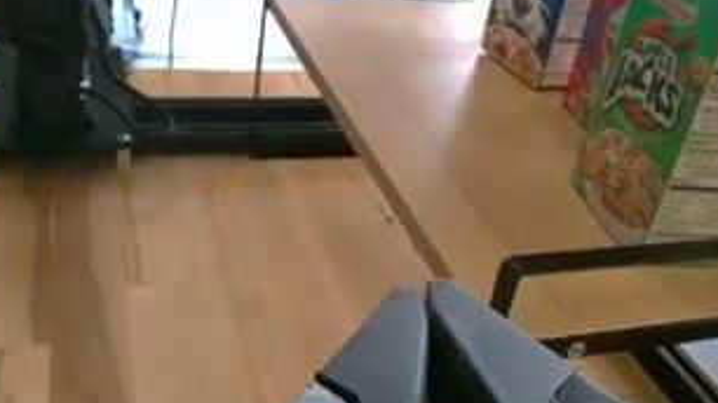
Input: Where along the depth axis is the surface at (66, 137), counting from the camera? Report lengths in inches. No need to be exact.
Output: About 24 in from the camera.
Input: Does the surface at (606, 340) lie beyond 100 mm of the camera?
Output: yes
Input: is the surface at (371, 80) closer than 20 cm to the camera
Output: no
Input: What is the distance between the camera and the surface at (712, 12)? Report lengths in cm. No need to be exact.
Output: The depth is 28 cm.
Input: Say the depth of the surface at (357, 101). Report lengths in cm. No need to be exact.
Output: About 44 cm.
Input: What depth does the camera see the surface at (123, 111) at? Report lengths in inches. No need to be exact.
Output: Approximately 25 in.
